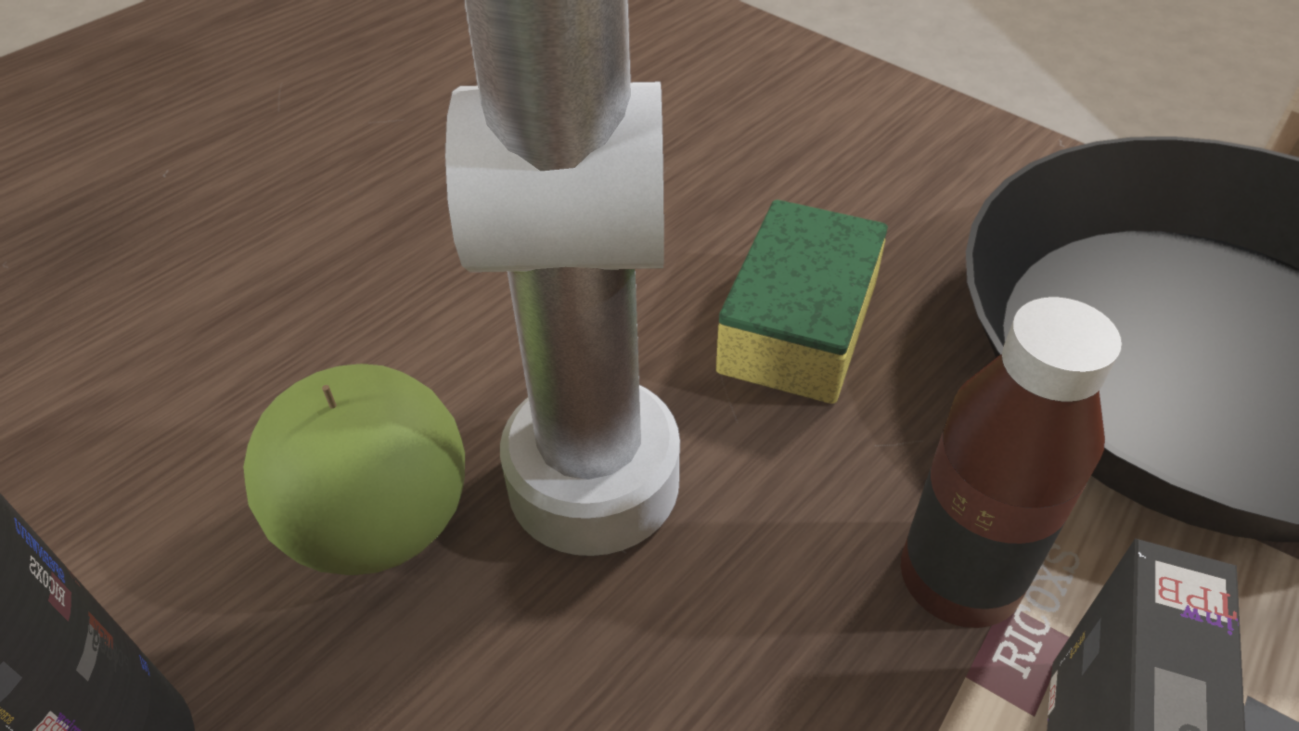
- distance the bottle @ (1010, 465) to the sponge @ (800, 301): 15.3 cm
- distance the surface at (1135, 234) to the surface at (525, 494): 35.5 cm
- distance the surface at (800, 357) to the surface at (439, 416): 15.9 cm
